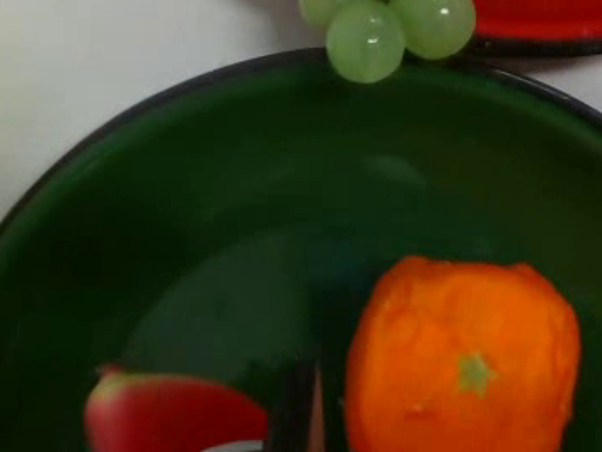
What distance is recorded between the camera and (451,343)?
223 millimetres

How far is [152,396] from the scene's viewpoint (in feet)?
0.692

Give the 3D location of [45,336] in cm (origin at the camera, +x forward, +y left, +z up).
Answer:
(27.9, 6.7, -2.9)

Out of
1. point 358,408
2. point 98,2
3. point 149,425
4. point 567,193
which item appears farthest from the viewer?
point 98,2

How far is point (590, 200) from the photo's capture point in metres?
0.255

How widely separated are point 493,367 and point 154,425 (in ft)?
0.240

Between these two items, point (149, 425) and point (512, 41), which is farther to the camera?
point (512, 41)

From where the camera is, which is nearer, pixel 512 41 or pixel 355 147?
pixel 512 41

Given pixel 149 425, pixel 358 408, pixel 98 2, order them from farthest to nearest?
1. pixel 98 2
2. pixel 358 408
3. pixel 149 425

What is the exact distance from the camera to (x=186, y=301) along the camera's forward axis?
11.10 inches

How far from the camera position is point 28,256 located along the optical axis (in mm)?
272

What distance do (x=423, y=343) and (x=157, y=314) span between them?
0.287 feet

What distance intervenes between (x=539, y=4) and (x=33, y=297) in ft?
0.495

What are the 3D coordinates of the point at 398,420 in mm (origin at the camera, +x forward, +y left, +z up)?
(225, -21, -43)

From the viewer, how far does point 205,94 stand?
10.41 inches

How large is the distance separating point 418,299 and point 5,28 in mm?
150

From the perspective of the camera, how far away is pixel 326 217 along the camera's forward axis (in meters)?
0.277

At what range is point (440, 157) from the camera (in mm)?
268

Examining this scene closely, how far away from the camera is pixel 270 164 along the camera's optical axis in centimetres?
27.7

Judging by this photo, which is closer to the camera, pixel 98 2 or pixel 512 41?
pixel 512 41

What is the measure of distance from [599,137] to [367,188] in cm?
6.3

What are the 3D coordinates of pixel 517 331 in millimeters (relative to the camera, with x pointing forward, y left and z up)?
(223, -48, -23)

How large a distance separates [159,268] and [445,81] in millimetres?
92
